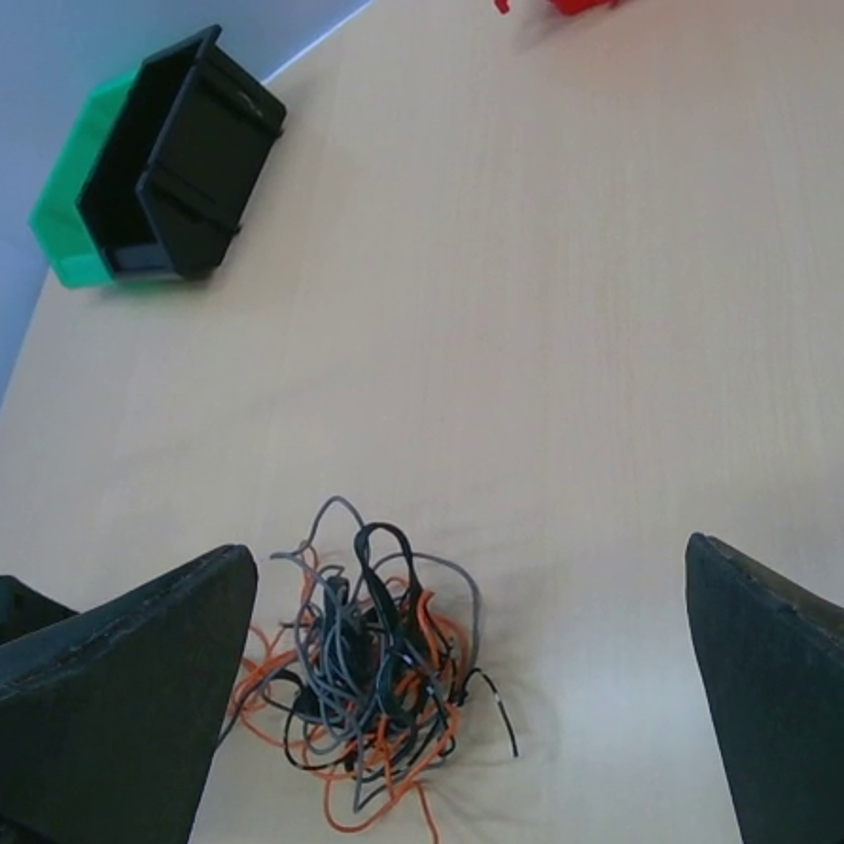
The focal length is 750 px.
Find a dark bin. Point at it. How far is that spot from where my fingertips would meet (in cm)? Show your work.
Where the fingertips would meet: pixel (467, 556), depth ≈ 14.9 cm
Dark bin: pixel (169, 188), depth ≈ 51.5 cm
Forward = object depth - fingertip depth = 51.5 - 14.9 = 36.6 cm
Right of the fingertips ≈ -22.0 cm
Down from the fingertips ≈ -20.8 cm
Total distance = √(forward² + right² + down²) = √(36.6² + (-22.0)² + (-20.8)²) = 47.5 cm
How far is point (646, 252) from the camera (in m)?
0.32
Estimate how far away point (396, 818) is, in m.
0.29
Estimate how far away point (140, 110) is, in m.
0.60
